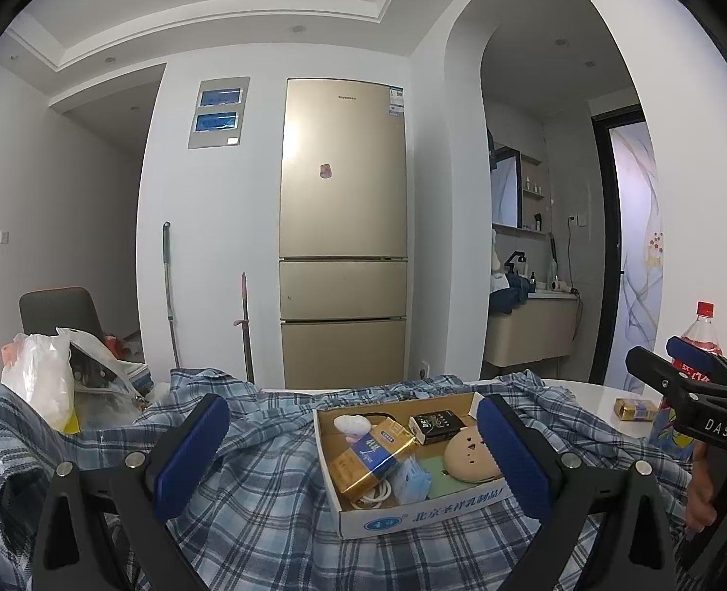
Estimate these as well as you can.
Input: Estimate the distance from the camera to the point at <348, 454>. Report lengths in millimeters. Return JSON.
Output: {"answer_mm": 270}
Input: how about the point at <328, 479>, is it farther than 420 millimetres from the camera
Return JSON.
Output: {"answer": false}
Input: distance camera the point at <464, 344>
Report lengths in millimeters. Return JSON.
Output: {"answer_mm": 1454}
